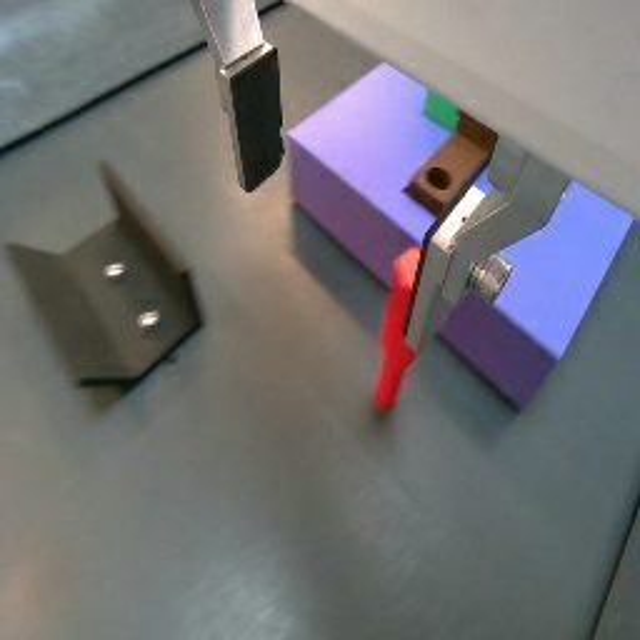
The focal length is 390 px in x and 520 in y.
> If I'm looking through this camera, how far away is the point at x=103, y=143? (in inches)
15
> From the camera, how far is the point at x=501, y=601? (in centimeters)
21
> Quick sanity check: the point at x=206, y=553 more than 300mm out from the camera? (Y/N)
N
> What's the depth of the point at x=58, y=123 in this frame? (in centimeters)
41
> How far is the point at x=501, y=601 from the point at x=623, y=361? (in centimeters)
17
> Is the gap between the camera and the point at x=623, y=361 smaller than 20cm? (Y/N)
N
